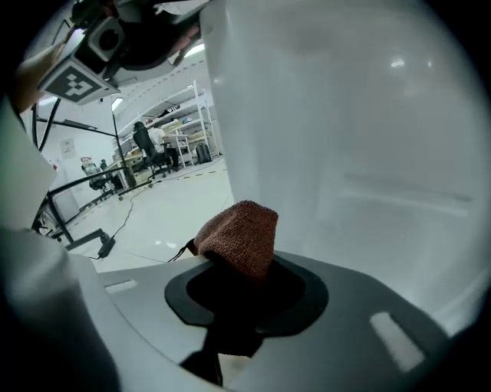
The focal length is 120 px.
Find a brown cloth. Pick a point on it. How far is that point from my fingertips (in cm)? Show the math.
Where the fingertips would meet: at (239, 247), depth: about 10.7 cm
Brown cloth: at (239, 234), depth: about 7.9 cm
Forward = object depth - fingertip depth = 7.9 - 10.7 = -2.8 cm
Right of the fingertips: about 0.2 cm
Down from the fingertips: about -2.4 cm
Straight-line distance = sqrt(forward^2 + right^2 + down^2) = sqrt((-2.8)^2 + 0.2^2 + (-2.4)^2) = 3.7 cm
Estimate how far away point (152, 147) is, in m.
1.703
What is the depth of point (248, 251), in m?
0.073
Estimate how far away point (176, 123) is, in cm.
235.3
